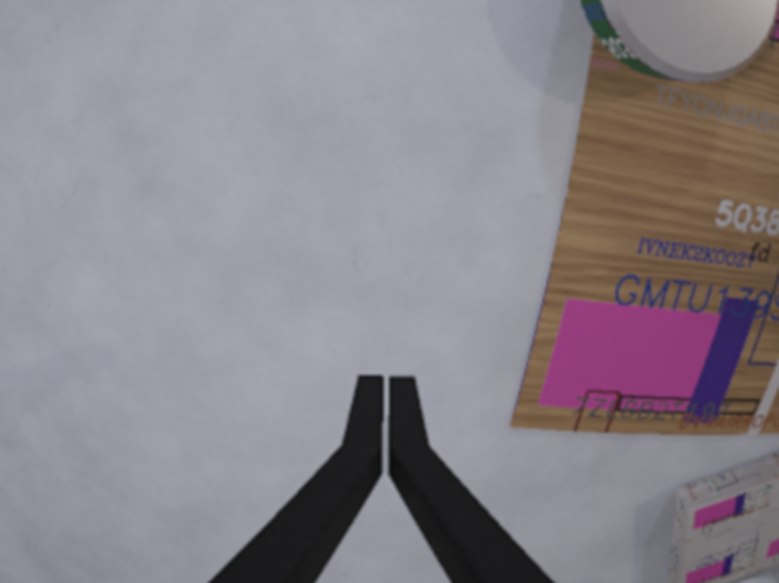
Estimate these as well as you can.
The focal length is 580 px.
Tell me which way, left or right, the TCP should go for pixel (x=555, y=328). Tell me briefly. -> Right!
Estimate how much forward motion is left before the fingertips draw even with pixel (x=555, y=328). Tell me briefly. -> Approximately 11.9 cm.
